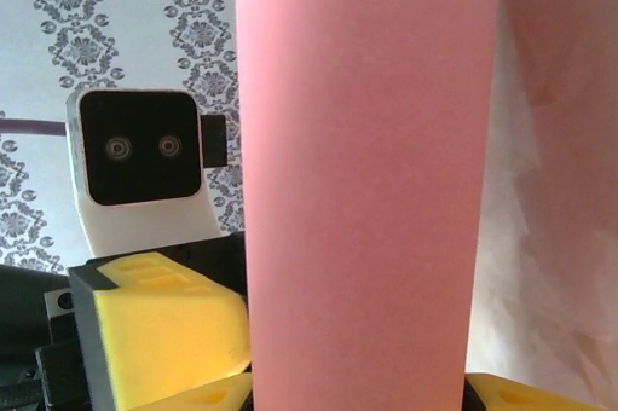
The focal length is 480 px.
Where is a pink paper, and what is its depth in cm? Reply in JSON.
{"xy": [367, 16], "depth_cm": 5.4}
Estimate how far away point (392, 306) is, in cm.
6.3
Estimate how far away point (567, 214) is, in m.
0.126
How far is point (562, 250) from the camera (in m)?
0.132
